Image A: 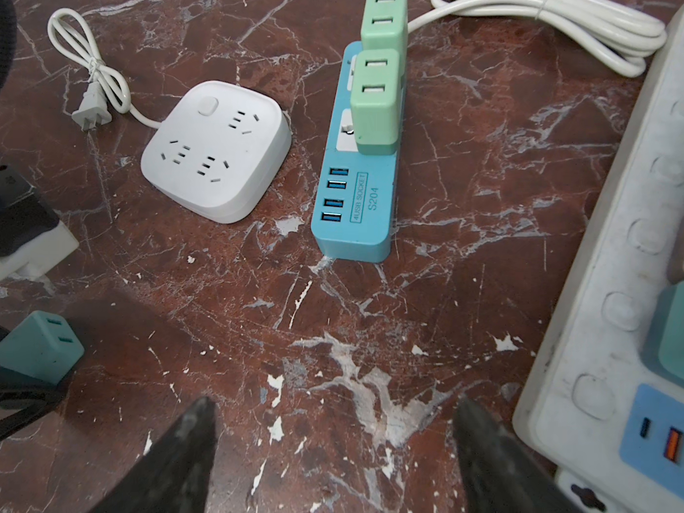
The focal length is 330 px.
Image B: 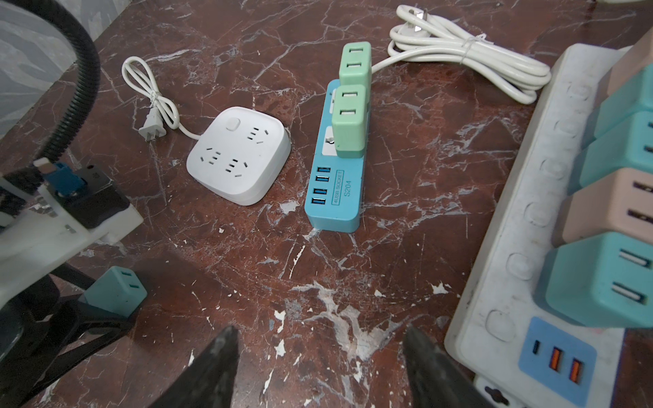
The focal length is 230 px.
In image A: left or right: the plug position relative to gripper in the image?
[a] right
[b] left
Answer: [b]
